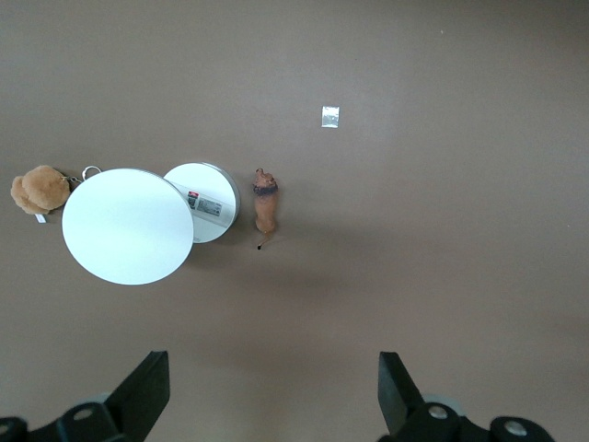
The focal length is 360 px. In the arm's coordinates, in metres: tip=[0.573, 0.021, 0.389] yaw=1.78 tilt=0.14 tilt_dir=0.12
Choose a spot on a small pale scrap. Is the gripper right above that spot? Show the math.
Small pale scrap: at (330, 116)
Going straight down, the gripper lands at: (293, 207)
Error right in the image ≈ 0.056 m
Error up in the image ≈ 0.135 m
Image right, in the arm's axes = (cos(yaw), sin(yaw)) = (cos(1.78), sin(1.78)) = (-0.208, 0.978)
Image up, in the arm's axes = (-sin(yaw), cos(yaw)) = (-0.978, -0.208)
Move = error right * image right + error up * image up = 0.056 * (-0.208, 0.978) + 0.135 * (-0.978, -0.208) = (-0.144, 0.027) m
Target = tip + move = (0.573, 0.021) + (-0.144, 0.027) = (0.429, 0.048) m
Length of the move = sqrt((-0.144)^2 + 0.027^2) = 0.147 m
Lined up (within 0.02 m)? 0.147 >= 0.02, so no
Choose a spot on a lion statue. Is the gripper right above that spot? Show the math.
Lion statue: at (265, 203)
Going straight down, the gripper lands at: (293, 207)
Error right in the image ≈ -0.039 m
Error up in the image ≈ 0.015 m
Image right, in the arm's axes = (cos(yaw), sin(yaw)) = (cos(1.78), sin(1.78)) = (-0.208, 0.978)
Image up, in the arm's axes = (-sin(yaw), cos(yaw)) = (-0.978, -0.208)
Move = error right * image right + error up * image up = -0.039 * (-0.208, 0.978) + 0.015 * (-0.978, -0.208) = (-0.007, -0.041) m
Target = tip + move = (0.573, 0.021) + (-0.007, -0.041) = (0.566, -0.020) m
Length of the move = sqrt((-0.007)^2 + (-0.041)^2) = 0.042 m
Lined up (within 0.02 m)? 0.042 >= 0.02, so no
